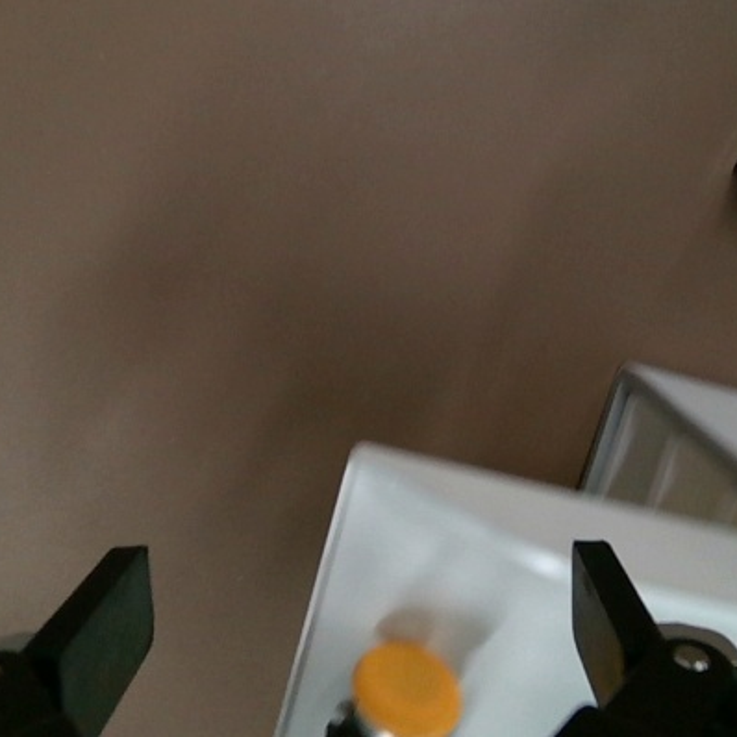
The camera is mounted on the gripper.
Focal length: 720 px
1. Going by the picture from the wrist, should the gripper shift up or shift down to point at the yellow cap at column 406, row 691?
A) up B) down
B)
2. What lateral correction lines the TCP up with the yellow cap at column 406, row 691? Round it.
1 cm right
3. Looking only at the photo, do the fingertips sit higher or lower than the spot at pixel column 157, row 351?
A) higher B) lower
B)
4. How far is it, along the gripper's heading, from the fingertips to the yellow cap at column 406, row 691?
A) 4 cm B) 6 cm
B)
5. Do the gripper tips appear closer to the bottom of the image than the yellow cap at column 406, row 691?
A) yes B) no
B)
